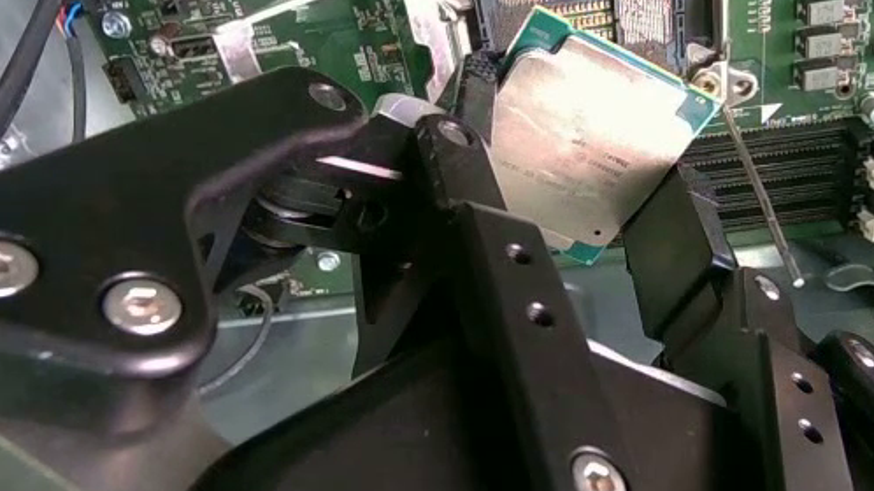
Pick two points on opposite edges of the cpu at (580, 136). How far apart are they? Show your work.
Physical size ≈ 4.1 cm
Endpoints: (499, 91), (660, 181)
Size in the image = sqrt((660 - 499)^2 + (181 - 91)^2) = 184 px
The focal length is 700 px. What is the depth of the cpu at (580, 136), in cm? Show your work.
Depth = focal length * physical size / size in the image = 700 * 4.1 / 184 = 15.6 cm
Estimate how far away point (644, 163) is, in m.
0.152
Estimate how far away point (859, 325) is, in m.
0.218
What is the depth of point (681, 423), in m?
0.089
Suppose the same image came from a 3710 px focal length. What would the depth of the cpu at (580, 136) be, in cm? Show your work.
Depth = focal length * physical size / size in the image = 3710 * 4.1 / 184 = 82.7 cm
